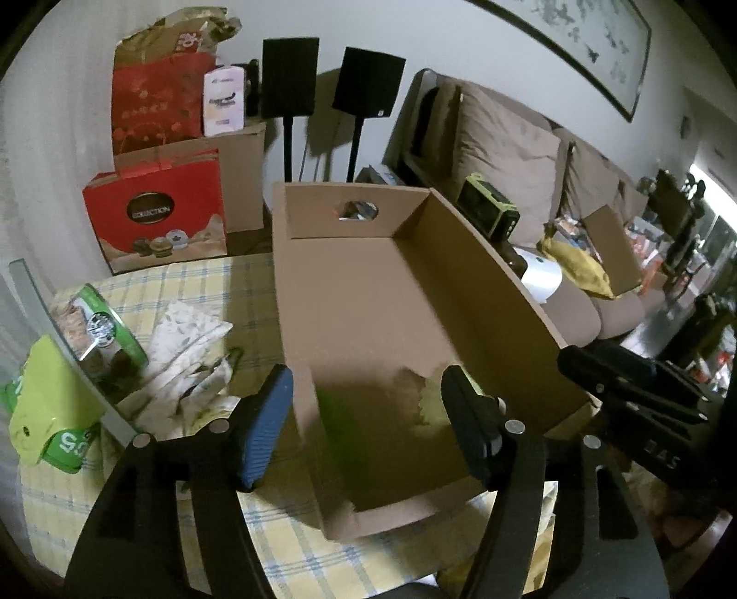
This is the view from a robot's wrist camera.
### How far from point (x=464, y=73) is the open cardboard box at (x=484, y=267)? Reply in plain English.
Estimated: 39.5 inches.

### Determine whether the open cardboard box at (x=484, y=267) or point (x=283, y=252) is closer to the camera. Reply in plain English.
Pretty sure it's point (x=283, y=252).

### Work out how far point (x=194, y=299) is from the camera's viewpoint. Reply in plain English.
I'd estimate 11.3 inches.

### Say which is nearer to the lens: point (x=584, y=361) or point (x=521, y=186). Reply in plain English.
Point (x=584, y=361), it seems.

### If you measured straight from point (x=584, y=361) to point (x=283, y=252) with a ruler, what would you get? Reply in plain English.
roughly 9.1 inches

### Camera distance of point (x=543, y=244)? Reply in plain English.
It's about 35.6 inches away.

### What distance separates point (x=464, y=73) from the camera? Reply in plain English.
The depth is 31.7 inches.

